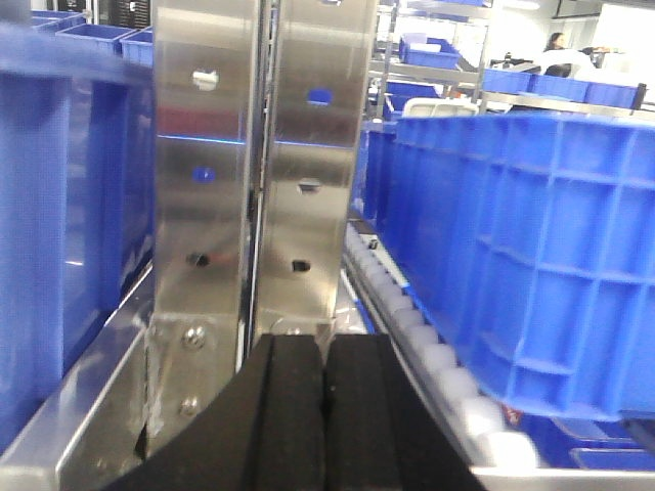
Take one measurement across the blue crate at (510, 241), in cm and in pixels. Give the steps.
Real span: about 16.1 cm
Edge pixels: (510, 114), (510, 405)
Span in the image = 405 - 114 = 291 px
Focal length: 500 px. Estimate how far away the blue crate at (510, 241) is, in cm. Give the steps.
Depth = focal length * real span / span in the image = 500 * 16.1 / 291 = 27.7 cm
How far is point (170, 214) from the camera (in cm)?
26.9
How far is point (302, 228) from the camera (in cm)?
28.6
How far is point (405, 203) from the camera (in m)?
0.549
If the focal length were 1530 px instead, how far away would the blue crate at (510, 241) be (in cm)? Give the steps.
Depth = focal length * real span / span in the image = 1530 * 16.1 / 291 = 84.6 cm
